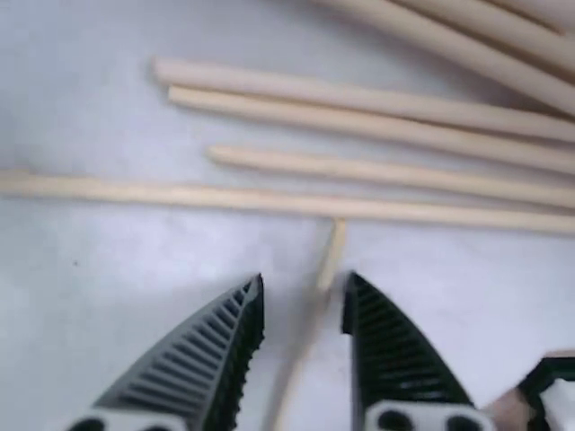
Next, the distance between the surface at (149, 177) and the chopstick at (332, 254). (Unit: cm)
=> 5.4 centimetres.
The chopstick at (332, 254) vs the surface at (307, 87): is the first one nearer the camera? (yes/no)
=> No.
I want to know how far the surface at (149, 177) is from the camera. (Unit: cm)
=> 10.4 centimetres.
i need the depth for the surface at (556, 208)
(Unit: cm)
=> 11.7 centimetres.
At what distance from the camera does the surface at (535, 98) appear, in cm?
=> 10.0 centimetres.
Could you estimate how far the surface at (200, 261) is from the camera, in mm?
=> 116 millimetres.
